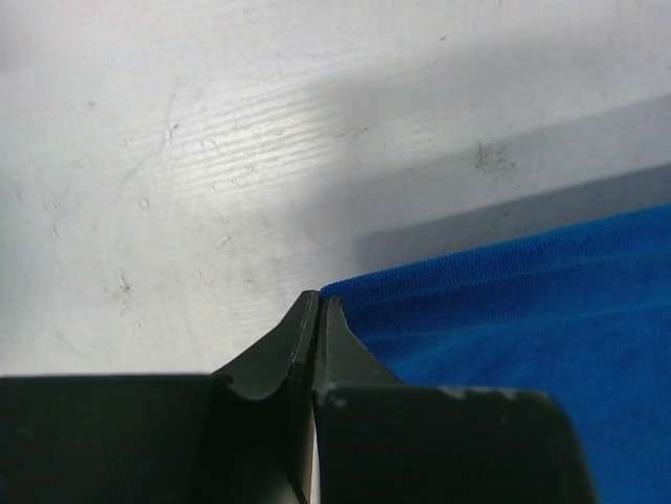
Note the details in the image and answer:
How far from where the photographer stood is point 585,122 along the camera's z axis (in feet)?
0.607

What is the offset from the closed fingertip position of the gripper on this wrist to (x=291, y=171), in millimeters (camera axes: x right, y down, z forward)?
(-15, -57, 47)

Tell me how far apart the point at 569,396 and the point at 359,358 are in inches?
7.01

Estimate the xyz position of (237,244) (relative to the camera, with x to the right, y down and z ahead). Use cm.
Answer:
(-4.8, -0.6, 20.7)

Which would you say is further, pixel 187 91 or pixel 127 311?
pixel 127 311

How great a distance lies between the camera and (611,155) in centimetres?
18.9

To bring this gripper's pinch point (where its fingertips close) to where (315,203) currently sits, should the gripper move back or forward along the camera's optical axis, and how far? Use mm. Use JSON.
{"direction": "forward", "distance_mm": 51}

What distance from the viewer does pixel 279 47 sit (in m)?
0.181

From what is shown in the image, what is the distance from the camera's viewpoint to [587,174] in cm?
19.2

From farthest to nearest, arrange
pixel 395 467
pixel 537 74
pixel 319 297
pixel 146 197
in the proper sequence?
pixel 146 197, pixel 537 74, pixel 319 297, pixel 395 467

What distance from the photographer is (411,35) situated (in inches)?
6.98

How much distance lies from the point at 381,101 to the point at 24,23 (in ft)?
0.532

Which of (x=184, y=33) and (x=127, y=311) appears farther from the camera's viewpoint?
(x=127, y=311)

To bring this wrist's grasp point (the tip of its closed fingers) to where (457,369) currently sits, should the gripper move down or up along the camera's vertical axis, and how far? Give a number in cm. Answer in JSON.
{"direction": "down", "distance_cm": 3.9}

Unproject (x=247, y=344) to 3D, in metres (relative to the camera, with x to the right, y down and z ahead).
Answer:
(-0.046, 0.048, 0.224)

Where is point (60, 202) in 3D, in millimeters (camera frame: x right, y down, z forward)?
(-137, -27, 204)

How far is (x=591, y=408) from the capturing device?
0.705 ft

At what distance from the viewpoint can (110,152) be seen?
0.644 feet

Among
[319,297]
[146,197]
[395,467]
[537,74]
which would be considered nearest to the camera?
[395,467]

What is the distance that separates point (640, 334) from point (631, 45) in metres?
0.130

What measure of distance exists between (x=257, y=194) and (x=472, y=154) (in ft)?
0.339

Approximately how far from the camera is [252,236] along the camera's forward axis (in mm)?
206

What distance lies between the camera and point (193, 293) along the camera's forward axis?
0.216 metres

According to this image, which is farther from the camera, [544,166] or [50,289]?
[50,289]

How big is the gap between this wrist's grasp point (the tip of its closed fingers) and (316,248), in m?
0.061

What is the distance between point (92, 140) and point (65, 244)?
0.057 m
